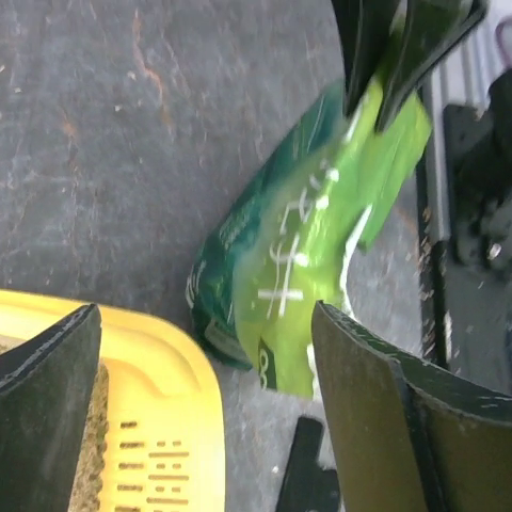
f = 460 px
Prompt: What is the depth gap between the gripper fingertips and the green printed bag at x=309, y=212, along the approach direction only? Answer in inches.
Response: 3.3 inches.

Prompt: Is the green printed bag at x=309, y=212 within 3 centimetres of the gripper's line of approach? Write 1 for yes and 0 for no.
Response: 0

